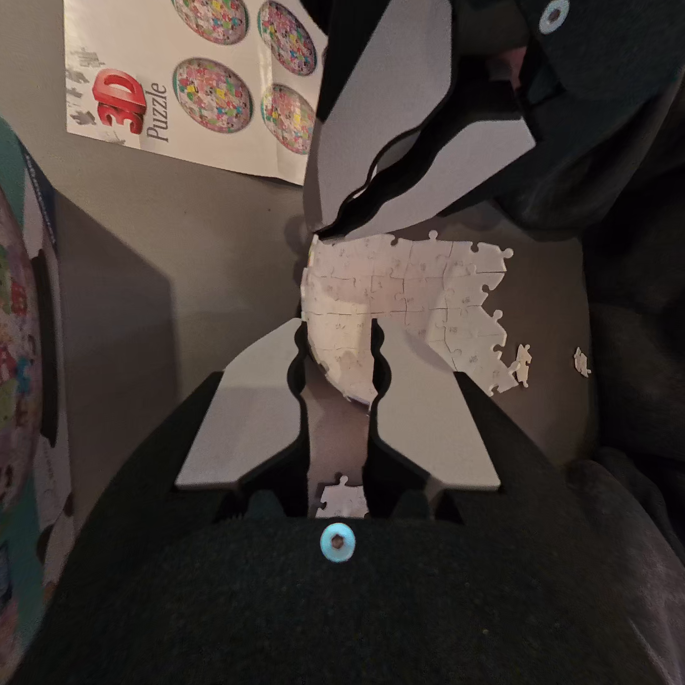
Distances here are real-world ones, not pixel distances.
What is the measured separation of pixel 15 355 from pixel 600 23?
19.3 cm

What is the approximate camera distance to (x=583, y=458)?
36.4cm

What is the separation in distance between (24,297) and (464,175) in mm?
168

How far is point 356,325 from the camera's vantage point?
196 mm

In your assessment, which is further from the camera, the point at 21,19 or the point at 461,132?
the point at 21,19

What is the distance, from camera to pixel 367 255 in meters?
0.189

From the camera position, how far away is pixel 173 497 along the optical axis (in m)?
0.060

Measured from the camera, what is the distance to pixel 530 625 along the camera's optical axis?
4.0 centimetres

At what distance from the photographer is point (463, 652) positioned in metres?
0.038

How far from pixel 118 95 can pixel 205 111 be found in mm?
43

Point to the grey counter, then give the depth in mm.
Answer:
[207,240], 172 mm

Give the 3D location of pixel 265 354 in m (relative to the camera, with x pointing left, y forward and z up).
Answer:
(0.027, 0.101, -0.004)

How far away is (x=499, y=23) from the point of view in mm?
78

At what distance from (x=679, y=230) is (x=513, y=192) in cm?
19.1

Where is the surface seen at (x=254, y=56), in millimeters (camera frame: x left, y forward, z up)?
(59, 193, 192)

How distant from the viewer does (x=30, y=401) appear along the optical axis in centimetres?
10.4

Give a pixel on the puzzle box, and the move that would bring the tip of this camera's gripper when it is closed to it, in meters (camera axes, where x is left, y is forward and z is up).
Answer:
[22, 333], offset (0.113, -0.040, -0.007)

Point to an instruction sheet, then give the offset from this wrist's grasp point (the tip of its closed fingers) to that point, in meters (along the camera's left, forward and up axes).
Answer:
[185,85], offset (0.093, 0.029, 0.144)

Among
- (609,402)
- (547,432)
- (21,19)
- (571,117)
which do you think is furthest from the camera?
(609,402)

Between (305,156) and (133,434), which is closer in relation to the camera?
(133,434)
